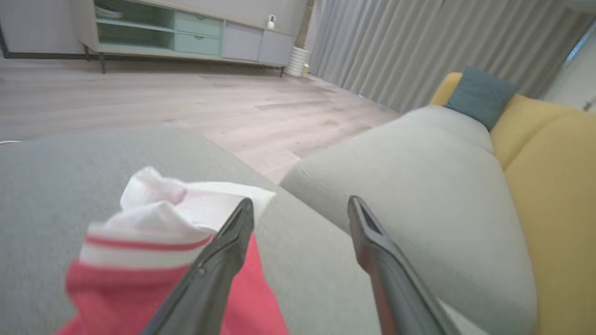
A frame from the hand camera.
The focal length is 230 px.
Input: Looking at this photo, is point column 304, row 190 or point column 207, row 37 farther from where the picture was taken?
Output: When point column 304, row 190 and point column 207, row 37 are compared by camera distance, the farther is point column 207, row 37.
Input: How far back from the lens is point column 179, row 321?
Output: The estimated depth of point column 179, row 321 from the camera is 0.06 metres.
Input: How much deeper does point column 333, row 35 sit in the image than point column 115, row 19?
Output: Along the viewing axis, point column 333, row 35 lies beyond point column 115, row 19 by 1.94 metres.
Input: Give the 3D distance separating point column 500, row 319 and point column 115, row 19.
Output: A straight line from point column 500, row 319 to point column 115, row 19 would be 2.38 metres long.
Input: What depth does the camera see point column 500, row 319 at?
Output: Point column 500, row 319 appears at a camera distance of 0.37 metres.
